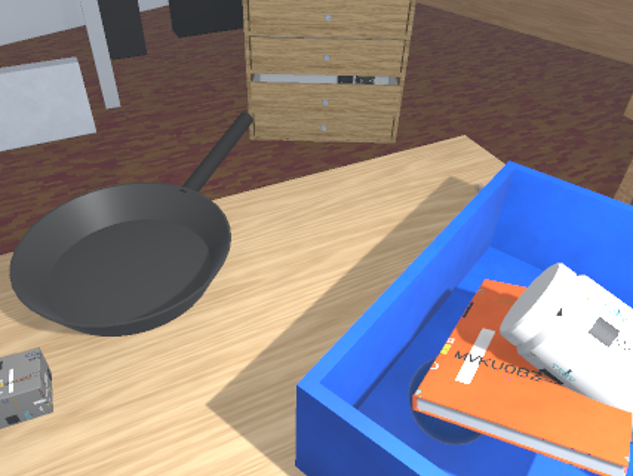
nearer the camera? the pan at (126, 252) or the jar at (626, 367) The jar
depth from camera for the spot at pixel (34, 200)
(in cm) 206.5cm
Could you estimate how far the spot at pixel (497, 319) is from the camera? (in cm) 47.6cm
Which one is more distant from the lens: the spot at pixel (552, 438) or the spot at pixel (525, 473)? The spot at pixel (525, 473)
